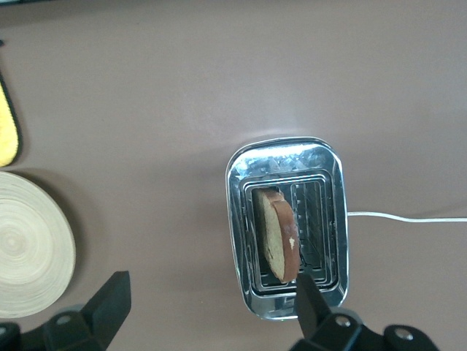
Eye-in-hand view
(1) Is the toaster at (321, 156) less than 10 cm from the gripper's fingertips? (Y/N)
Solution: N
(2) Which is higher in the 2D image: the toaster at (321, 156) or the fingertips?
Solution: the toaster at (321, 156)
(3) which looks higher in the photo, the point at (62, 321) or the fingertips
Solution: the fingertips
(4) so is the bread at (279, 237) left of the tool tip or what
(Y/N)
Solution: N
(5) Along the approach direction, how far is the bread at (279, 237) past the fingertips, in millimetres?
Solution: 160 mm
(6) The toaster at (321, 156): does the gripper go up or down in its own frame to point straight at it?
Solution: up
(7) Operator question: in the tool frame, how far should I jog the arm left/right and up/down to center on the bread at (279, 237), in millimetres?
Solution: right by 63 mm; down by 29 mm
